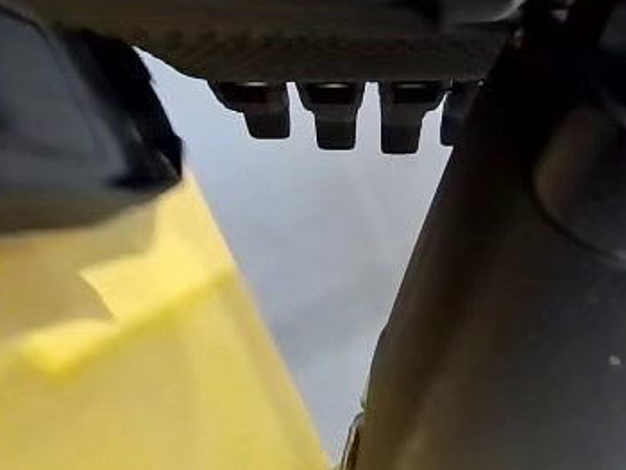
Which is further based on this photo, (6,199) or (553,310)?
(6,199)

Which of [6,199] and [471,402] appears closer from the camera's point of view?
[471,402]

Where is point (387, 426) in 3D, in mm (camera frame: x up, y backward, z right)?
(-33, -95, 13)

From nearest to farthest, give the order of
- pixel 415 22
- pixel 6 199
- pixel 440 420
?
pixel 415 22
pixel 440 420
pixel 6 199

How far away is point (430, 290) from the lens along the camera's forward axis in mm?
83

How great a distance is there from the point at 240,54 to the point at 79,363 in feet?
0.388

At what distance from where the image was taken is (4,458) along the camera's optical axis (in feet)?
0.478

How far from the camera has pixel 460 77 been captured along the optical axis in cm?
8.5

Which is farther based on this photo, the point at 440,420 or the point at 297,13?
the point at 440,420

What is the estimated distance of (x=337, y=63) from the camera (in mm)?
82

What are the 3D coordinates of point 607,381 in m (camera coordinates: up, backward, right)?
(-0.020, -0.071, 0.040)

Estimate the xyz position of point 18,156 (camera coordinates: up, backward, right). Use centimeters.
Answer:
(2.2, -15.4, -7.8)

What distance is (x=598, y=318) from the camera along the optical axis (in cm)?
6.7

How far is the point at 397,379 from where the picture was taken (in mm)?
93

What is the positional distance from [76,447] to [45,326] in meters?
0.034

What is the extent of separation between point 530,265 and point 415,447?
0.039m

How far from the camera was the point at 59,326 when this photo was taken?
0.537 ft

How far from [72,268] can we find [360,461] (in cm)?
11.0

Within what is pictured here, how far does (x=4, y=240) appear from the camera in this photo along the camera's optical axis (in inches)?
6.26

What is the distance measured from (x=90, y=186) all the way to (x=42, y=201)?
0.50 inches

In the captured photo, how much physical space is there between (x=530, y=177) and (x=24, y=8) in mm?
62

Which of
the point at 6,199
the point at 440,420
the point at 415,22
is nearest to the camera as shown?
the point at 415,22

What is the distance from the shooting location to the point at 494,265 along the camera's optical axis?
7.1 centimetres
